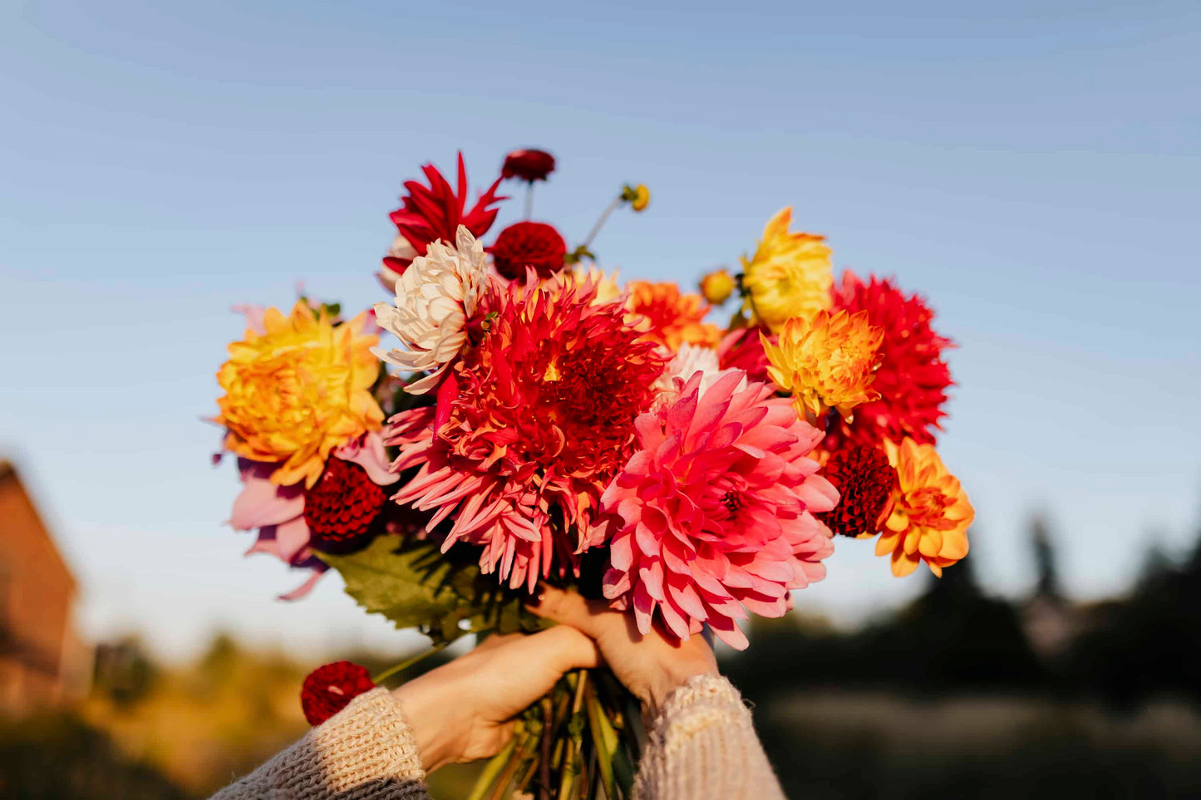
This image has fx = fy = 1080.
Q: Tell me the width of the magenta dahlia at (716, 509) in the real world.
A. 470mm B. 135mm C. 252mm D. 878mm
A: B
Q: How far apart, point to point, are the magenta dahlia at (716, 509) and the green leaf at (430, 589)?
A. 198mm B. 355mm C. 110mm
A: A
Q: How far away from the viewer does the green leaf at (430, 589) sit?
A. 1422mm B. 960mm C. 648mm
A: C
